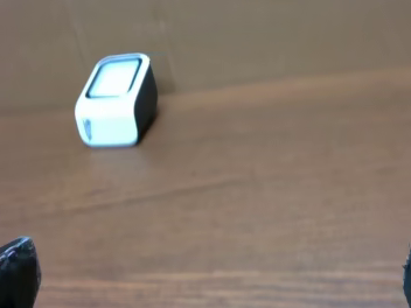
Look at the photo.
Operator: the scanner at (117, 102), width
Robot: It measures about 0.111 m.
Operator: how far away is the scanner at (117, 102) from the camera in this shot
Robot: The scanner at (117, 102) sits about 0.498 m away.
